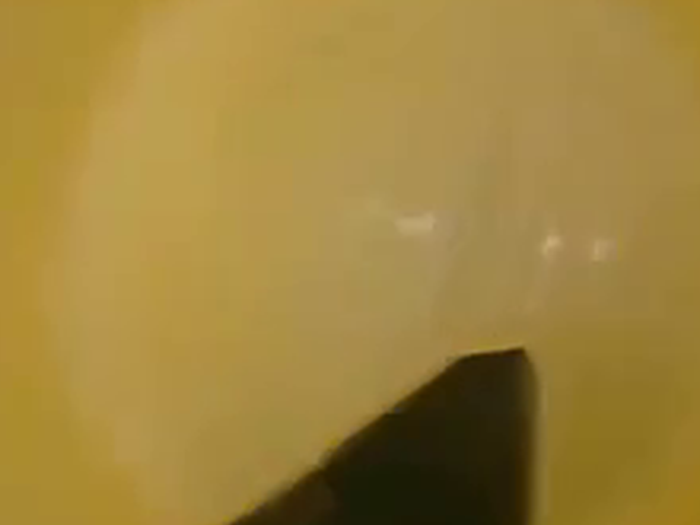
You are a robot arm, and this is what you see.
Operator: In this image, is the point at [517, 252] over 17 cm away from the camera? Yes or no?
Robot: no
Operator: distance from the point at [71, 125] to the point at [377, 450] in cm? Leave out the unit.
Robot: 7.4
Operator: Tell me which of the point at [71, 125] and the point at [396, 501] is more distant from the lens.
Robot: point at [71, 125]
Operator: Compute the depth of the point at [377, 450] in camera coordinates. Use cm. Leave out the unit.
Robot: 8.0
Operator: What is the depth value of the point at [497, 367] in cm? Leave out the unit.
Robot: 9.7
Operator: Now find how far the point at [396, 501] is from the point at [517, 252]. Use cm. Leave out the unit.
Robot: 5.3
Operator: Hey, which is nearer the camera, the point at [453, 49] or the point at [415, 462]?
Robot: point at [415, 462]
